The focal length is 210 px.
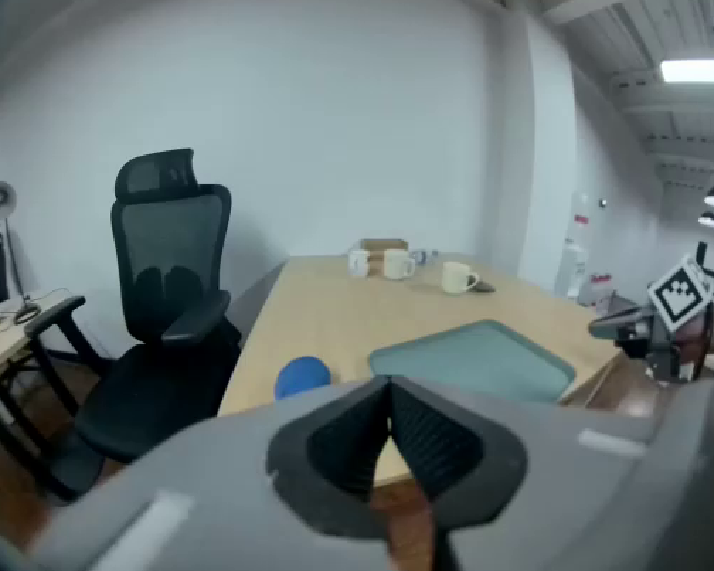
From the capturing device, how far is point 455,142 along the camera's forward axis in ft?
3.043

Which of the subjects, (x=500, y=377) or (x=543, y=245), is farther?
(x=543, y=245)

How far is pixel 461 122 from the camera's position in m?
0.887

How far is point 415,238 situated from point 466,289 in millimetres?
546

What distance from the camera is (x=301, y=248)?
1031mm

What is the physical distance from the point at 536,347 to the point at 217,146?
137.7cm

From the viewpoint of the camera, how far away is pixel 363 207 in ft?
3.304

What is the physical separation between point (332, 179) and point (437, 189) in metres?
0.551

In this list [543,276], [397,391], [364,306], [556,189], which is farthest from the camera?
[543,276]

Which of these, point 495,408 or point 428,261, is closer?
point 495,408

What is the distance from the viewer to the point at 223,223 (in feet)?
2.185

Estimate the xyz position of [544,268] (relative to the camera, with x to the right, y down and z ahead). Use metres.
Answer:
(1.101, -0.085, 0.983)

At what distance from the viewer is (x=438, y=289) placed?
65.2 cm

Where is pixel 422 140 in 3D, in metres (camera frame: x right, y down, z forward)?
(0.328, -0.739, 0.914)

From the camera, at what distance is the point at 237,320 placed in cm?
109.4

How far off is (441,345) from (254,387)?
13.41 inches

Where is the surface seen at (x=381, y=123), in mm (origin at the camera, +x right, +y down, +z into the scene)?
(109, -785, 866)

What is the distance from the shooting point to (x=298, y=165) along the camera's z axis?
898 millimetres

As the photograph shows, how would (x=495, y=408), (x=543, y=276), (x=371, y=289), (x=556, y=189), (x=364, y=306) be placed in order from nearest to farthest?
(x=495, y=408) < (x=364, y=306) < (x=371, y=289) < (x=556, y=189) < (x=543, y=276)

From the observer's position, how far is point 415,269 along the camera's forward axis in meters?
0.830

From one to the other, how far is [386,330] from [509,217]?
111.9 centimetres

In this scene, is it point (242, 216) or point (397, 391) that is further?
point (242, 216)

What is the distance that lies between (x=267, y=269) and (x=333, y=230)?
39.2 cm
